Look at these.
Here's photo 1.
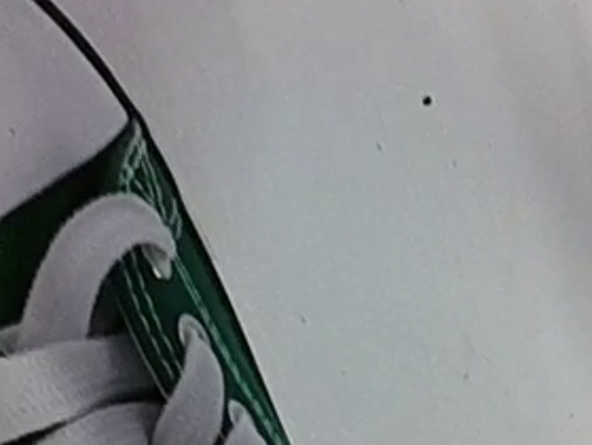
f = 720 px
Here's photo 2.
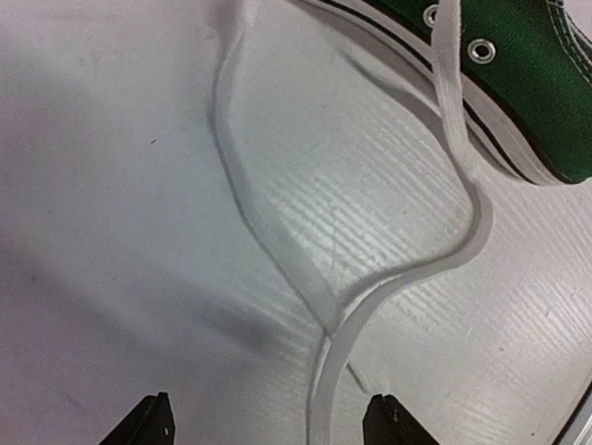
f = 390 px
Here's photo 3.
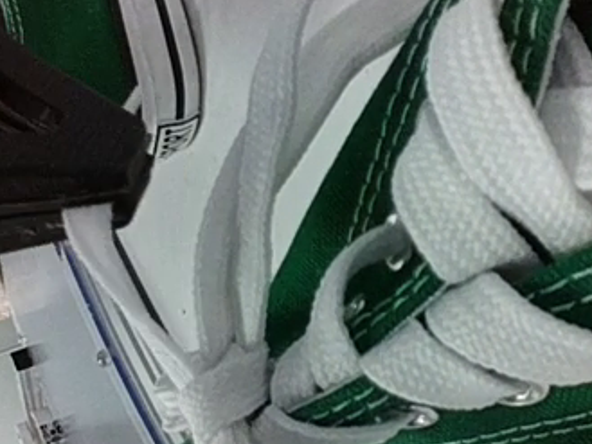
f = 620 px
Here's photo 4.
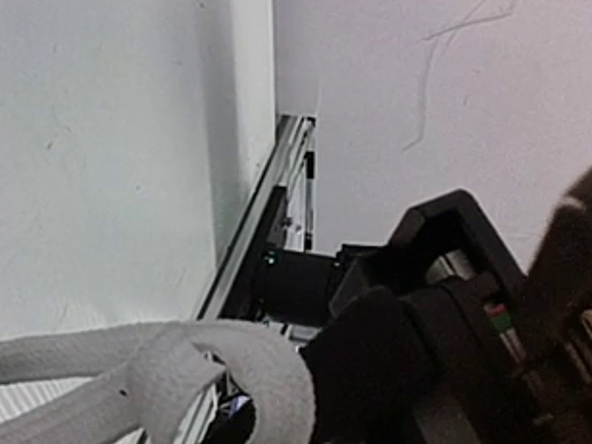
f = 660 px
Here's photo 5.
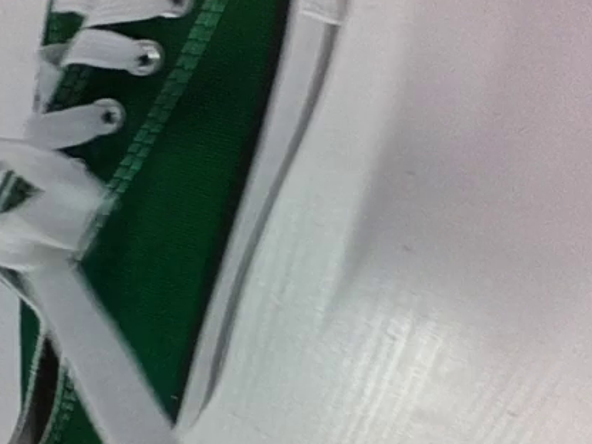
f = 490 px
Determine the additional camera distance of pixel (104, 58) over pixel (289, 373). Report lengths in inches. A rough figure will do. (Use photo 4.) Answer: Behind pixel (289, 373), at a greater camera distance, sits pixel (104, 58), by 7 inches.
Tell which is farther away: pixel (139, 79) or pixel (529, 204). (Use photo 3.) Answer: Of the pair pixel (139, 79) and pixel (529, 204), the one farther out is pixel (139, 79).
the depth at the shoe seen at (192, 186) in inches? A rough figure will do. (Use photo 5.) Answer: The shoe seen at (192, 186) sits 5 inches from the camera.
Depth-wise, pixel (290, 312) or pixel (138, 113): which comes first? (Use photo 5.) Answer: Weighing pixel (290, 312) against pixel (138, 113) for camera distance, the nearer is pixel (138, 113).
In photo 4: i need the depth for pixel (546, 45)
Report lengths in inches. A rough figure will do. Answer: From the lens, pixel (546, 45) is about 22 inches away.
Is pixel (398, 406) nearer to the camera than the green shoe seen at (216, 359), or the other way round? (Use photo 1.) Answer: Between the green shoe seen at (216, 359) and pixel (398, 406), the one that comes first in depth is the green shoe seen at (216, 359).
